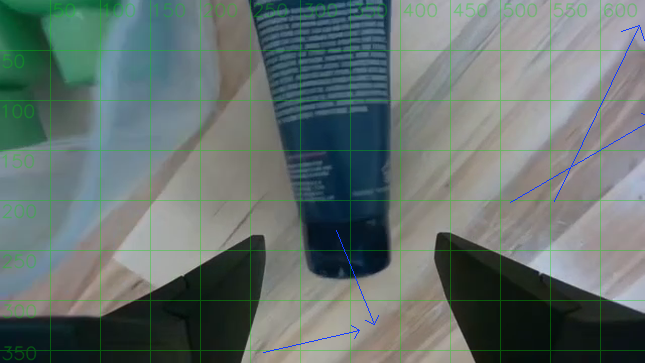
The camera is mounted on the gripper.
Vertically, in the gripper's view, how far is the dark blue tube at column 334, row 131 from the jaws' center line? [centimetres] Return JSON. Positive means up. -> {"up_cm": 3.6}
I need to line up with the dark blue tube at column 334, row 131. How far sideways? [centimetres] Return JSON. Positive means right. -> {"right_cm": -0.7}
